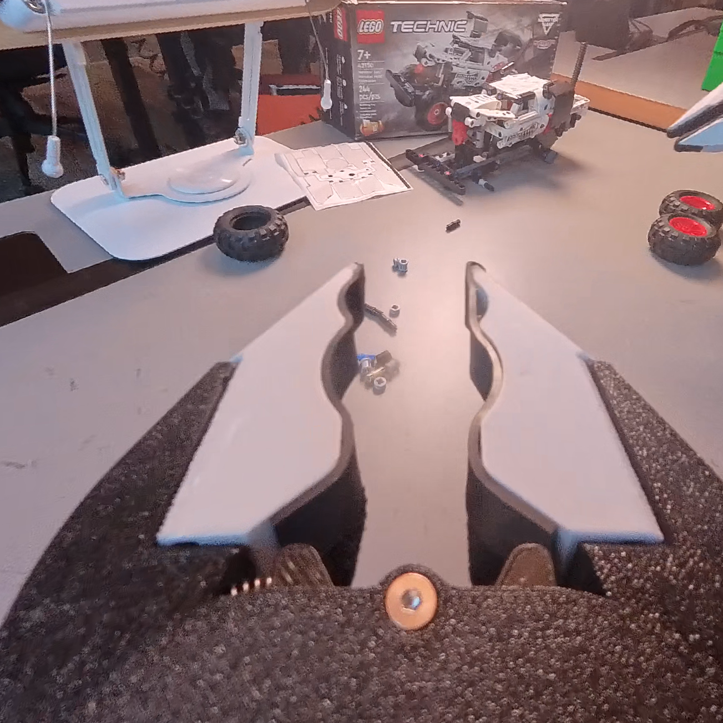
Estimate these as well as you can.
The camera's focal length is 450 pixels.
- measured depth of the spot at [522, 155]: 0.496 m
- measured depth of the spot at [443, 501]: 0.226 m
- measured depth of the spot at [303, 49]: 2.142 m
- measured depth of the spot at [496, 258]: 0.359 m
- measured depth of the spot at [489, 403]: 0.086 m
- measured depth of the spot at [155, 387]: 0.284 m
